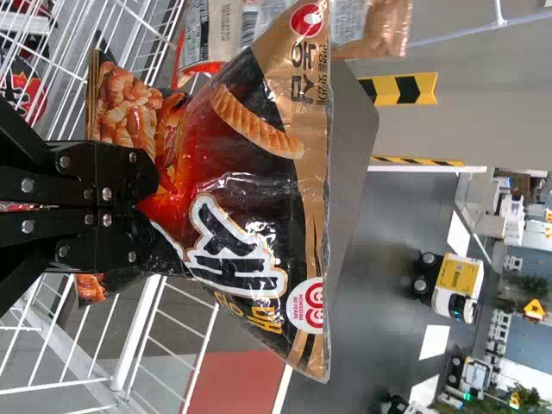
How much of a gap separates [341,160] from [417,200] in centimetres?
321.6

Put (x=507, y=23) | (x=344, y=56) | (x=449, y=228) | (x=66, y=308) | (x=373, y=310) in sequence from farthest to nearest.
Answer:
(x=449, y=228) → (x=373, y=310) → (x=507, y=23) → (x=66, y=308) → (x=344, y=56)

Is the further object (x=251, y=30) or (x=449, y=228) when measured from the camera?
(x=449, y=228)

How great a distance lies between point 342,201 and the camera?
3.481 ft

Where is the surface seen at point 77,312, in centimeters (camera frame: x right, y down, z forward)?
(-27.9, 14.8, 46.3)

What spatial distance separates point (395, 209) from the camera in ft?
11.47

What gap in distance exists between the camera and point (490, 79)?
123.2 cm

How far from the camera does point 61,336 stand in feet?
1.36

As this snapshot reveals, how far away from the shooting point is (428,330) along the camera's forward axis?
4.89 metres

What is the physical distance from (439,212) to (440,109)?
11.063ft

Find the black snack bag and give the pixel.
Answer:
(237, 198)

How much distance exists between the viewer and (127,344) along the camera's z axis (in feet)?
1.10

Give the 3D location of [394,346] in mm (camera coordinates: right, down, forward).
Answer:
(1347, 1664, 3968)

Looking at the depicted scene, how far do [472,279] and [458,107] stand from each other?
3.02 m

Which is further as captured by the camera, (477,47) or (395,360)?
(395,360)

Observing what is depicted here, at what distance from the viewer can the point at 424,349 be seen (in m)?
4.87

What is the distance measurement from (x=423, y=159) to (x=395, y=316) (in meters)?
2.52

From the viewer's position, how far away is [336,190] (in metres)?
1.03
